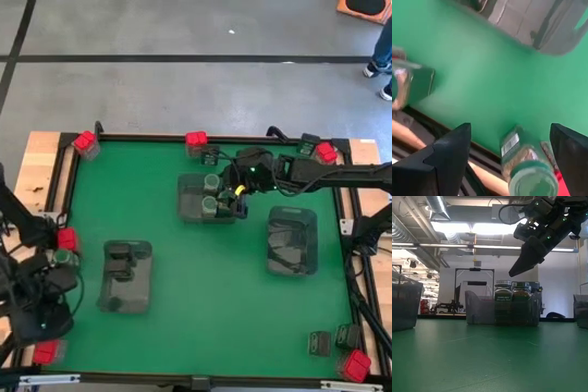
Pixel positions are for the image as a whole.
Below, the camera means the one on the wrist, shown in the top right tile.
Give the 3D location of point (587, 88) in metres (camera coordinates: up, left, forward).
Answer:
(0.013, -0.136, 0.246)

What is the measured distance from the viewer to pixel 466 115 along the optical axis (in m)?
0.26

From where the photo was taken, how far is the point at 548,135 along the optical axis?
25.9cm

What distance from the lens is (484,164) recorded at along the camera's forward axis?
0.25 meters

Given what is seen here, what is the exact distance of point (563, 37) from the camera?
0.23 m

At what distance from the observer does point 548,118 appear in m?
0.25

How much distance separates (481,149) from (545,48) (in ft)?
0.55

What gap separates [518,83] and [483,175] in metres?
0.14

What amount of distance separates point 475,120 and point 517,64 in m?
0.10

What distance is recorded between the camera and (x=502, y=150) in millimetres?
213

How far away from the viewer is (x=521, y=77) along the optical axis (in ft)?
0.80

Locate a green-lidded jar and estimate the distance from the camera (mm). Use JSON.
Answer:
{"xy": [527, 170], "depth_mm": 148}

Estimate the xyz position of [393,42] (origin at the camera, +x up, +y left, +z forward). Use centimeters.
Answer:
(7.7, 13.2, 24.1)

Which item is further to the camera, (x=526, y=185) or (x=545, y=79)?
(x=545, y=79)

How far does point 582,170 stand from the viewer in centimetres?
6.9

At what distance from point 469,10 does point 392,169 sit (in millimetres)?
232

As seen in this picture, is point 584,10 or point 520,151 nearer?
point 520,151

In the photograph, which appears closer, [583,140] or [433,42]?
[583,140]
